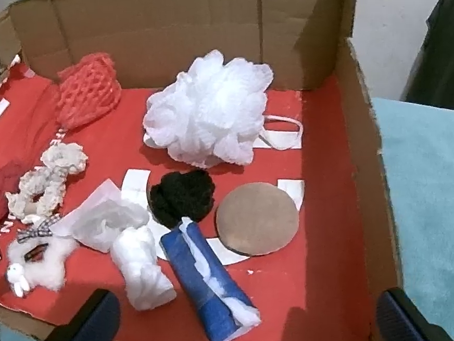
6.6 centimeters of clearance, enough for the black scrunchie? Yes
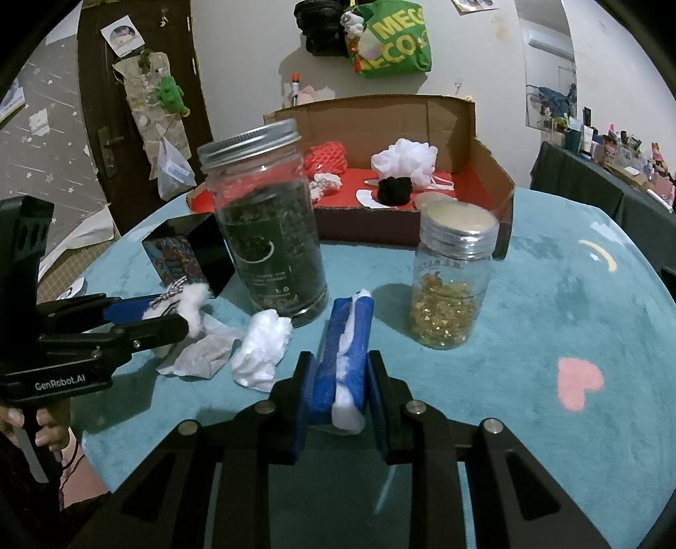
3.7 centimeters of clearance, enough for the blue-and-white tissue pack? Yes
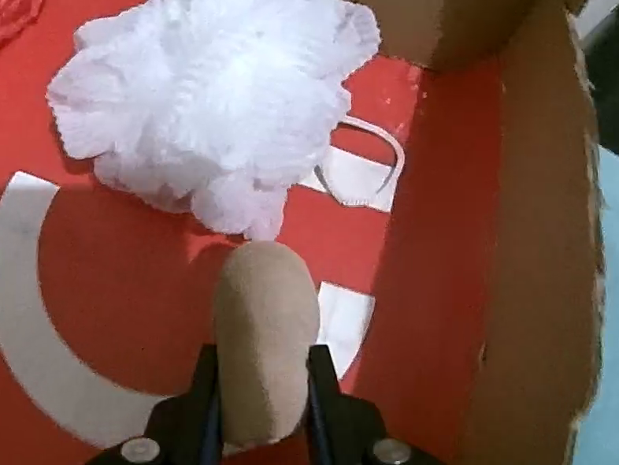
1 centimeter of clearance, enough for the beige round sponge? No
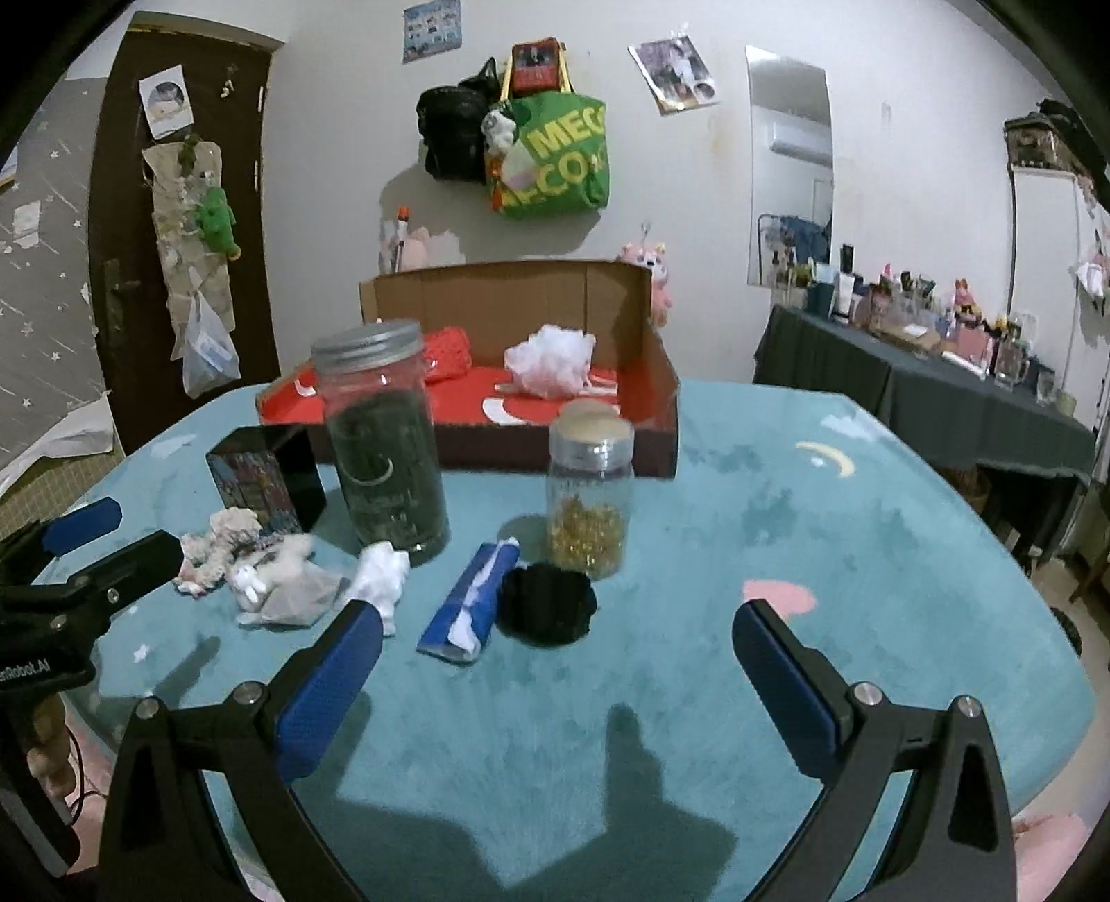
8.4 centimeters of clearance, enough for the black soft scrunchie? Yes
